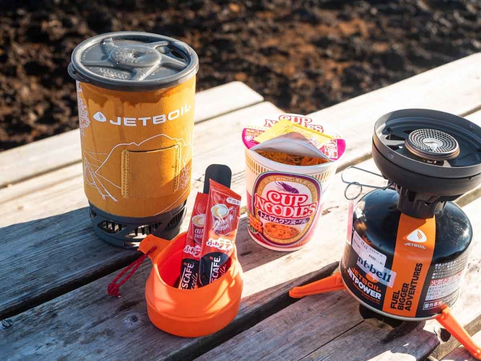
I need the actual distance from the orange plastic cup located at (192,301) to the black plastic lid located at (132,61), not the on-screen one. I need it in mm. No need to be exact. Use a full sentence.
distance from the orange plastic cup located at (192,301) to the black plastic lid located at (132,61) is roughly 207 millimeters
Does the orange plastic cup located at (192,301) surpass 170 millimeters in width?
no
What is the distance between the coffee stick packet located at (218,232) and the cup noodles paper lid located at (298,118), measured point to point? I need it in mm. No need to be exact. Use a full sentence.
distance from the coffee stick packet located at (218,232) to the cup noodles paper lid located at (298,118) is roughly 151 millimeters
Looking at this picture, how long is the black plastic lid located at (132,61)? I need it in mm. No need to be exact. Use a full sentence.
Along its longest axis, the black plastic lid located at (132,61) measures 107 millimeters.
closest to cam between the cup noodles paper lid located at (298,118) and the orange plastic cup located at (192,301)? Use a full sentence.
Of the two, the cup noodles paper lid located at (298,118) and the orange plastic cup located at (192,301), the one nearest the camera is the orange plastic cup.
What is the depth value of the black plastic lid located at (132,61)? I need it in mm. No need to be exact. Use a full sentence.
The picture puts the black plastic lid located at (132,61) at a depth of 698 millimeters.
